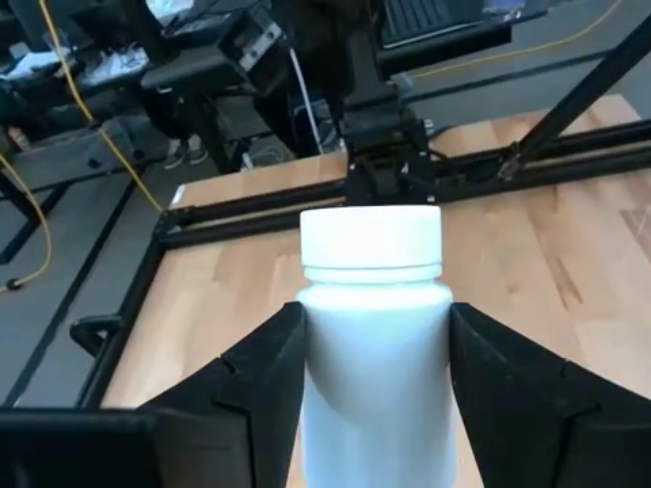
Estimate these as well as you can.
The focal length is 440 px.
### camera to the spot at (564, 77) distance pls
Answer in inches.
I'd estimate 97.7 inches.

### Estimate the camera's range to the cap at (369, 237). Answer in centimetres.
Depth: 10.1 centimetres.

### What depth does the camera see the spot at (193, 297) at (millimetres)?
It's roughly 620 millimetres from the lens.

